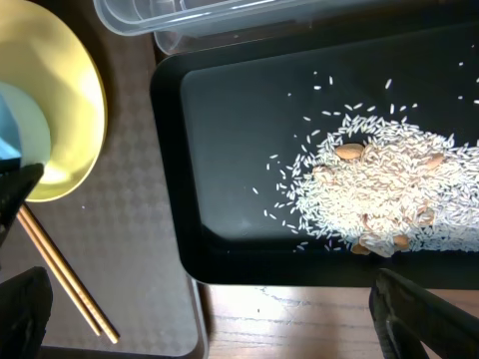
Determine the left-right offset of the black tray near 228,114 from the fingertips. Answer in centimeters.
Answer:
1.7cm to the right, approximately.
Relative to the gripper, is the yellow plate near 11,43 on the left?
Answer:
Yes
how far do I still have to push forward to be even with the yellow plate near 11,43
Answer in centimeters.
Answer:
Approx. 25.7cm.
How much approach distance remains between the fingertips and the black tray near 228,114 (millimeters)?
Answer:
The black tray near 228,114 is 197mm ahead.
